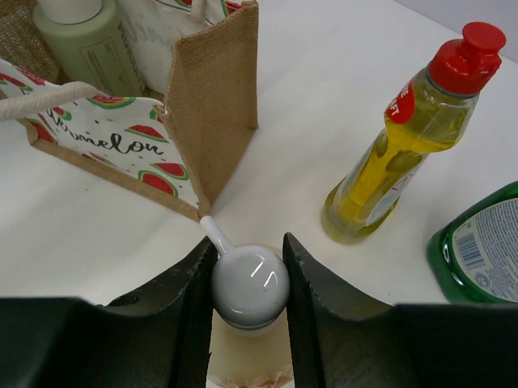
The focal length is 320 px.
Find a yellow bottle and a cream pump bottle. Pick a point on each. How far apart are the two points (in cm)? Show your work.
Yellow bottle: pixel (426, 117), depth ≈ 17.9 cm
Cream pump bottle: pixel (82, 31), depth ≈ 26.8 cm
Offset across the image ≈ 26.5 cm
Depth offset = 26.8 − 17.9 = 8.9 cm
Total distance = √(offset across the image² + depth offset²) = √(26.5² + 8.9²) = 28.0 cm
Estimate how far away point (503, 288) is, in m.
0.233
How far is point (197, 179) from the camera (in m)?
0.264
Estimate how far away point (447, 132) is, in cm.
18.4
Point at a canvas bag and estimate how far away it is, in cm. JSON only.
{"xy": [173, 151], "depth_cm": 24.0}
